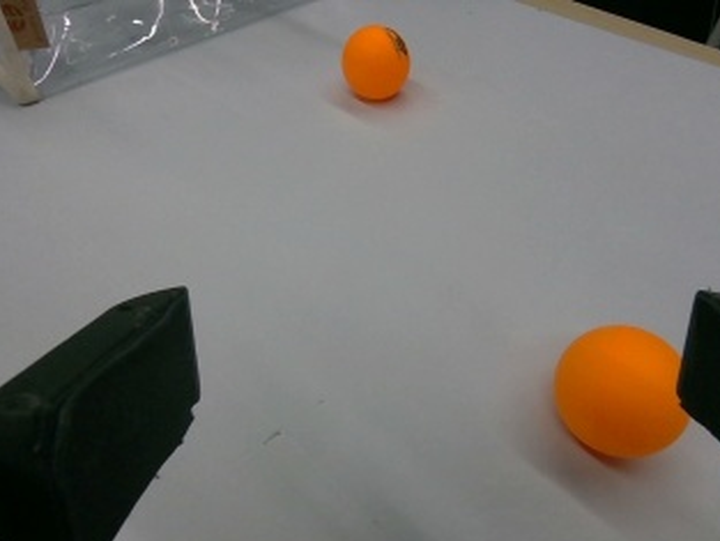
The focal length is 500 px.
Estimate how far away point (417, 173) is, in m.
0.254
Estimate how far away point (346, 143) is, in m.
0.268
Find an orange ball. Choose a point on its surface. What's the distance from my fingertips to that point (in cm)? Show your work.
Where the fingertips would meet: at (434, 304), depth ≈ 11.2 cm
Orange ball: at (617, 374), depth ≈ 14.2 cm
Ahead = object depth - fingertip depth = 14.2 - 11.2 = 3.0 cm
Right of the fingertips ≈ 5.5 cm
Down from the fingertips ≈ 2.2 cm
Straight-line distance = √(ahead² + right² + down²) = √(3.0² + 5.5² + 2.2²) = 6.6 cm
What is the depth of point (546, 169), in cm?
26.1
